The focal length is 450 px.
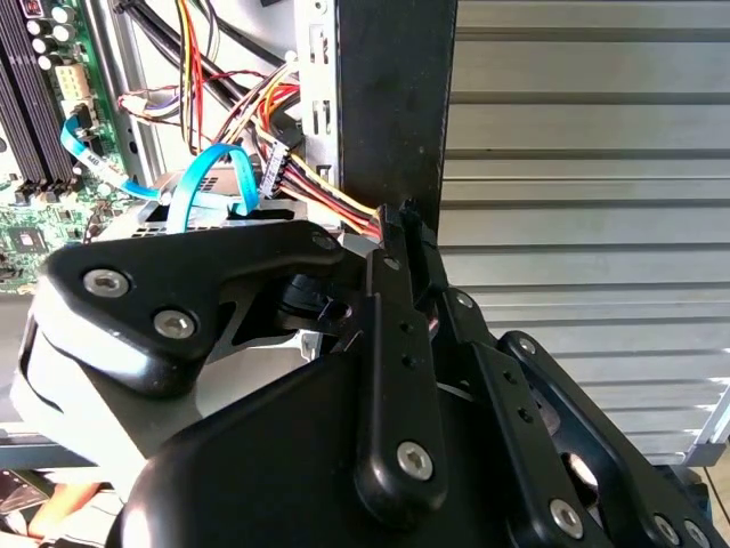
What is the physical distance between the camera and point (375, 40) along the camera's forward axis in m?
0.136

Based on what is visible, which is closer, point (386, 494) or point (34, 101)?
point (386, 494)

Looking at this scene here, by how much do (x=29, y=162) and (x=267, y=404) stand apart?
1.073 ft

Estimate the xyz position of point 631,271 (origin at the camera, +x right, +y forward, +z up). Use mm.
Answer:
(235, 394, 0)

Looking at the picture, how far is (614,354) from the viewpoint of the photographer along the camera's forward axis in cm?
44.5

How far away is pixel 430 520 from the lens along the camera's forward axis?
0.065 metres

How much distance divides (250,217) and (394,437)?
201 millimetres

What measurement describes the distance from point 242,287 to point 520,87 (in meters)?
0.288

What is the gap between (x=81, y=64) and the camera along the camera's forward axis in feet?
0.907

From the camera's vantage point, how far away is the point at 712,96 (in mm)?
319

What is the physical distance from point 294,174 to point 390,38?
54mm

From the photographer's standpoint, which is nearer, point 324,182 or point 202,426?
point 202,426

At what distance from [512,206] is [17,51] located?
13.65 inches

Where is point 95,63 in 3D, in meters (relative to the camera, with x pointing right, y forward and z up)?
(-0.167, 0.278, 0.130)

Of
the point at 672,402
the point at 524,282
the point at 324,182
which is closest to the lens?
the point at 324,182

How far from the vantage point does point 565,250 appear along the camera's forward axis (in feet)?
1.251

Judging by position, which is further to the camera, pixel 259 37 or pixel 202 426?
pixel 259 37

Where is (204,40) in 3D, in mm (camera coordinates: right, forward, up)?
(-97, 272, 141)

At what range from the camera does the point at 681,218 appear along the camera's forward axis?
0.369 meters

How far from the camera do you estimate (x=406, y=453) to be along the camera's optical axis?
6.6cm

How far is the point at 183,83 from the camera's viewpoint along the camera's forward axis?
0.763 ft

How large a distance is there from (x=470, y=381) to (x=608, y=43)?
30.1cm

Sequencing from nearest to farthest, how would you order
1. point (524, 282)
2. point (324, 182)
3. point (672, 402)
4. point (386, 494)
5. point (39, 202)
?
point (386, 494), point (324, 182), point (39, 202), point (524, 282), point (672, 402)
